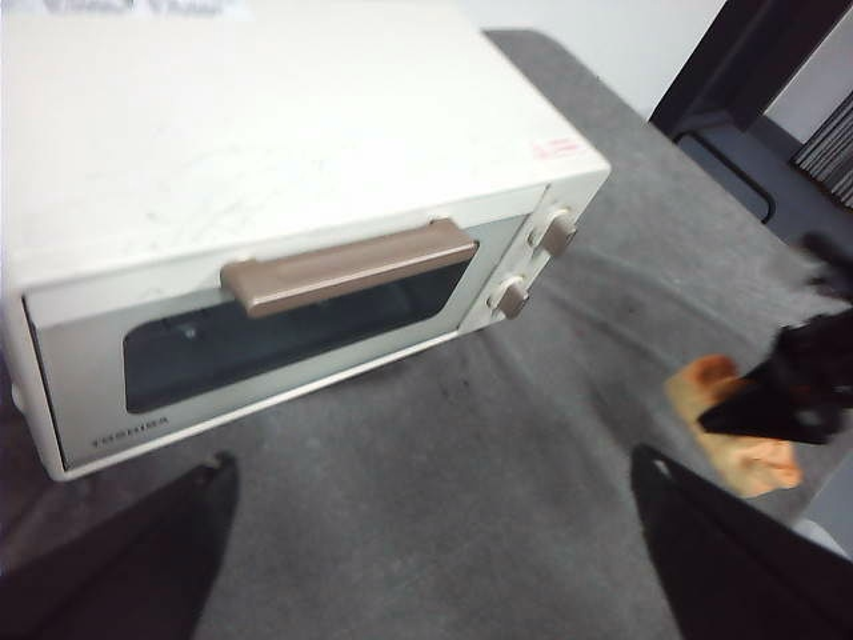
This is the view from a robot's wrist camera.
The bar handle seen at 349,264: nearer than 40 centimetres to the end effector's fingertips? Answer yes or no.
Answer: yes
